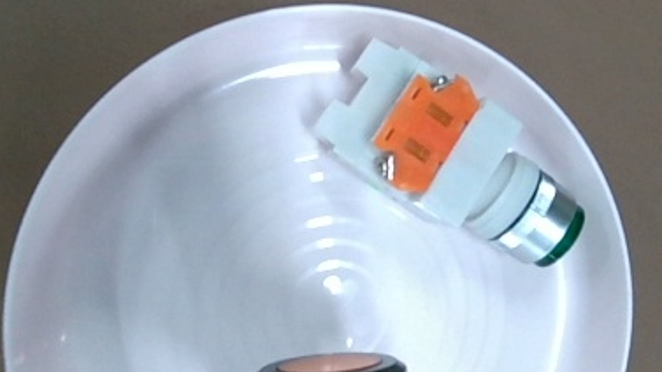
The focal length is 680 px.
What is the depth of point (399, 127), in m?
0.19
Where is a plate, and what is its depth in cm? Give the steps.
Location: (201, 246)
Edges: (9, 277), (627, 262)
Apparent span = √((627 − 9)² + (277 − 262)²) = 618 px
True span ≈ 18.1 cm
Depth = focal length × true span ÷ apparent span = 680 × 18.1 ÷ 618 = 19.9 cm
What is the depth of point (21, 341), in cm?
18.4
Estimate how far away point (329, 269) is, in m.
0.21
